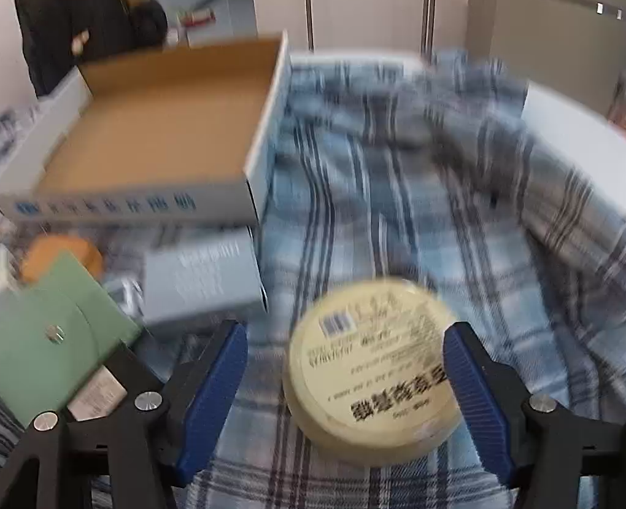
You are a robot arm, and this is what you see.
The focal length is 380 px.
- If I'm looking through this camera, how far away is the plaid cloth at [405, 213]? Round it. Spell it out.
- twenty-three centimetres
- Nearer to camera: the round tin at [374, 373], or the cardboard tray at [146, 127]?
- the round tin
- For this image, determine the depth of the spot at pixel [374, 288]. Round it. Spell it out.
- fourteen centimetres
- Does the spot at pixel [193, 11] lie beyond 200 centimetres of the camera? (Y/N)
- Y
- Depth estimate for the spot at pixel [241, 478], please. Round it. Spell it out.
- fourteen centimetres
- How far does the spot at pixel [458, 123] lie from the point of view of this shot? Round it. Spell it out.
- twenty-one centimetres
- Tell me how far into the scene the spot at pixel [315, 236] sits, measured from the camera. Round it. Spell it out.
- twenty-two centimetres
